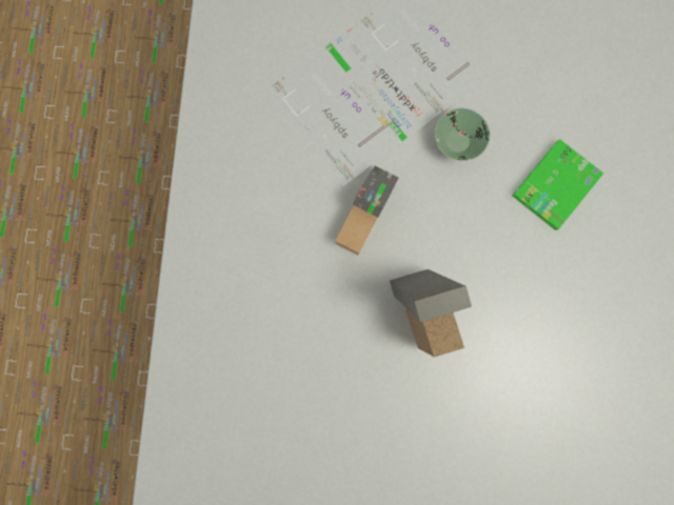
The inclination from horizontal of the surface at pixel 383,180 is 35 degrees.
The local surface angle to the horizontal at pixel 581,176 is 0 degrees.
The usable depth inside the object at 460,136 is 3 cm.
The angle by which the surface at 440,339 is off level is 0 degrees.
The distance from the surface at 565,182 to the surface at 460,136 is 18 cm.
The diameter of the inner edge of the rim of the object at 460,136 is 8 cm.
